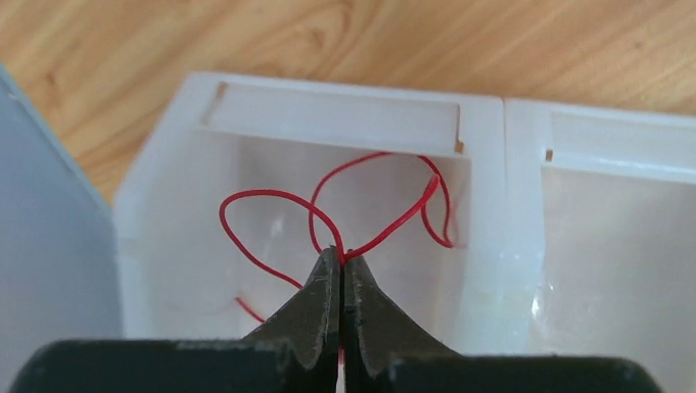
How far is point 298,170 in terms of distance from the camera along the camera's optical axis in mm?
209

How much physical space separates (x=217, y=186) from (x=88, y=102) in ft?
0.29

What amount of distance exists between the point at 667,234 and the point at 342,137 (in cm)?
15.0

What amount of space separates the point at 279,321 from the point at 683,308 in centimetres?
20.0

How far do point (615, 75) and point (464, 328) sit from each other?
126 millimetres

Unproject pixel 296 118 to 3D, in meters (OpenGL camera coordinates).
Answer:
(-0.018, 0.028, -0.160)

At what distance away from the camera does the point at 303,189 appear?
21.1 centimetres

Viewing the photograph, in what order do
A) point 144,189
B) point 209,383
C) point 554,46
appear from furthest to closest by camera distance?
1. point 554,46
2. point 144,189
3. point 209,383

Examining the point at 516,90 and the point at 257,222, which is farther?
the point at 257,222

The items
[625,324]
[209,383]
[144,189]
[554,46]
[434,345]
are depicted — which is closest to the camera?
[209,383]

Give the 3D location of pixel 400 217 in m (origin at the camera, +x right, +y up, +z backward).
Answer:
(0.024, -0.010, -0.206)

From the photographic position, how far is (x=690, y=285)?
19.3cm

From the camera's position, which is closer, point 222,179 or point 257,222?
point 222,179

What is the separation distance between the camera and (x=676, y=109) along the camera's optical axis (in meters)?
0.18

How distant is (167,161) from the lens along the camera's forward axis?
0.15 m

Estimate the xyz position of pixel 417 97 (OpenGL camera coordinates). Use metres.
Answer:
(0.025, 0.035, -0.159)

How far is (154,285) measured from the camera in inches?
5.90

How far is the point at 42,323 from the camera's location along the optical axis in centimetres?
22.1

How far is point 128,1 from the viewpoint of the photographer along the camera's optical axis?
203 mm

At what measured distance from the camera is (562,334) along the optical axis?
0.679 ft

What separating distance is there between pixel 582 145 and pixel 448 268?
0.282 feet

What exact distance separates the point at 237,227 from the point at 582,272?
163 mm

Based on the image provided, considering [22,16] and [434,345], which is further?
[22,16]
